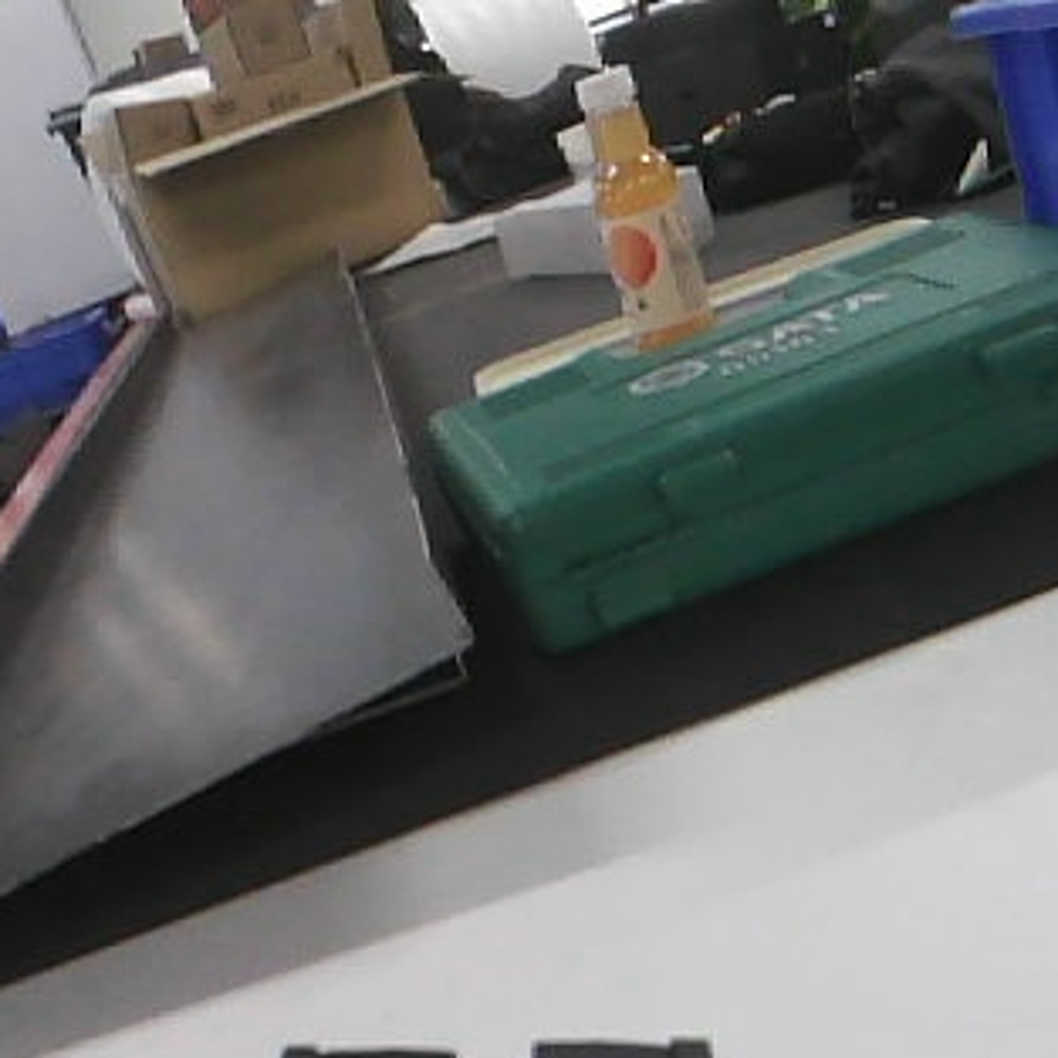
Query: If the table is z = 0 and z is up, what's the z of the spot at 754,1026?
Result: 0 millimetres
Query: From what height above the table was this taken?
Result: 305 millimetres
